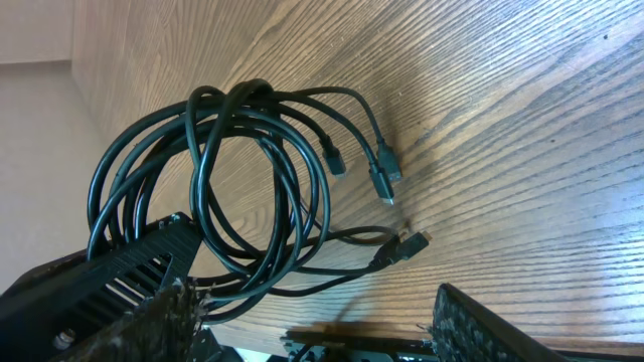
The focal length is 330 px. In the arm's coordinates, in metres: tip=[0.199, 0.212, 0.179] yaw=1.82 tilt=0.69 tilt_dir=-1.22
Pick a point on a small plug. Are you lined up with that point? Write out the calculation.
Small plug: pixel (387, 161)
Where the gripper would land, going straight down: (496, 130)
Error right in the image ~ -0.075 m
Error up in the image ~ -0.044 m
Image right, in the arm's axes = (cos(yaw), sin(yaw)) = (cos(1.82), sin(1.82)) = (-0.247, 0.969)
Image up, in the arm's axes = (-sin(yaw), cos(yaw)) = (-0.969, -0.247)
Move = error right * image right + error up * image up = -0.075 * (-0.247, 0.969) + (-0.044) * (-0.969, -0.247) = (0.061, -0.062) m
New position = tip + move = (0.199, 0.212) + (0.061, -0.062) = (0.260, 0.150) m
Distance to move = sqrt(0.061**2 + (-0.062)**2) = 0.087 m
Lined up (within 0.02 m)? 0.087 >= 0.02, so no
